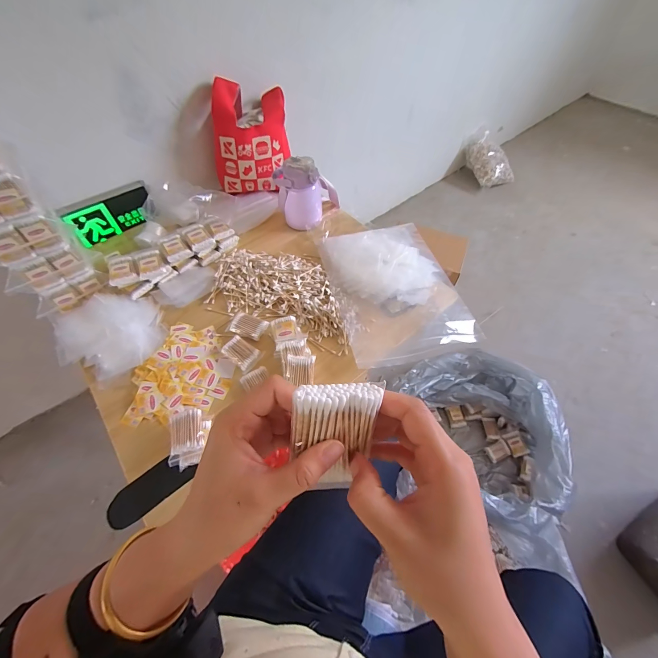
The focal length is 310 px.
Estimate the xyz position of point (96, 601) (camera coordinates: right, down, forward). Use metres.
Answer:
(-0.157, 0.184, 0.211)

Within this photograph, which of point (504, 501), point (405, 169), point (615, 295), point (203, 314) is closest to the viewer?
point (203, 314)

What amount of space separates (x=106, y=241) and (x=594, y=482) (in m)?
1.636

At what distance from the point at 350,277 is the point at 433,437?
576 mm

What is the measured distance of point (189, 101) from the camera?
815 mm

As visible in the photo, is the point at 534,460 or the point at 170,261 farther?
the point at 534,460

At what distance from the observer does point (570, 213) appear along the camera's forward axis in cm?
171.3

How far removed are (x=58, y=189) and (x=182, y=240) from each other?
377mm

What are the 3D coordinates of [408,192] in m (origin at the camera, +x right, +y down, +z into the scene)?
(0.444, -0.762, 1.736)

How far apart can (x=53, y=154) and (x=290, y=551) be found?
3.349 feet

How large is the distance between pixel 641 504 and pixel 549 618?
2.333ft

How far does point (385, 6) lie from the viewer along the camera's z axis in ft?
3.459

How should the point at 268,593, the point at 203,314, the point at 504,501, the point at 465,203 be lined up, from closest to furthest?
the point at 268,593 → the point at 203,314 → the point at 504,501 → the point at 465,203

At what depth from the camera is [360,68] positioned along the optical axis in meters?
1.154

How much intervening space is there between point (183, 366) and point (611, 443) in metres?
1.303

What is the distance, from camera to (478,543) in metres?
0.169

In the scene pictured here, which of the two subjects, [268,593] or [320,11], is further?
[320,11]

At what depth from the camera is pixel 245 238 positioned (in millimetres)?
846

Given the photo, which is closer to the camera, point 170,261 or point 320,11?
point 170,261

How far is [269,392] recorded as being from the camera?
21.2 cm

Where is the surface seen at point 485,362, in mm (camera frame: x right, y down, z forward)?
(579, 123, 1150)

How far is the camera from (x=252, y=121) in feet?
2.771

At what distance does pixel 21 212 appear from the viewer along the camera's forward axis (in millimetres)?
571
